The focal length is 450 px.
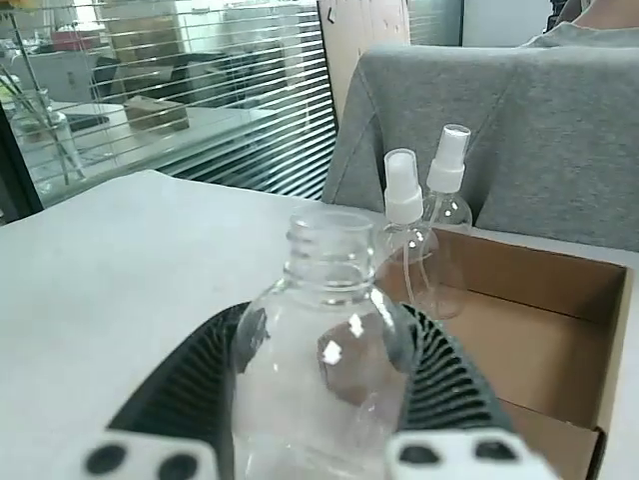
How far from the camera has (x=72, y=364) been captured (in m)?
0.398

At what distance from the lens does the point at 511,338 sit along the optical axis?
15.48 inches

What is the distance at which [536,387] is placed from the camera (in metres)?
0.347

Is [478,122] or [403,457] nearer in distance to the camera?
[403,457]

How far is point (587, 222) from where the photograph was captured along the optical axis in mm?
483

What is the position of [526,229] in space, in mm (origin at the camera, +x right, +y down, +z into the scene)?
(232, -13, 526)

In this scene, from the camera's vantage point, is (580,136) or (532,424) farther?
(580,136)

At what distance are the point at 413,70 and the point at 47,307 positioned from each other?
48.4cm

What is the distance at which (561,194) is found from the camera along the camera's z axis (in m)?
0.487

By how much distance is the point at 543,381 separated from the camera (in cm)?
35.2

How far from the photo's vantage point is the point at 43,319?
18.26 inches

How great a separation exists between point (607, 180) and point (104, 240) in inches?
24.01

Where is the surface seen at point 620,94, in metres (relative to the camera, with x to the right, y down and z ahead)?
(0.273, -0.136, 0.420)

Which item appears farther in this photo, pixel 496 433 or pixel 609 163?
pixel 609 163

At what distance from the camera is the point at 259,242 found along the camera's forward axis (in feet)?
1.886

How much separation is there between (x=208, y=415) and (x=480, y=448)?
5.1cm

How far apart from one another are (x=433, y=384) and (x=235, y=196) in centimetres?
65.5
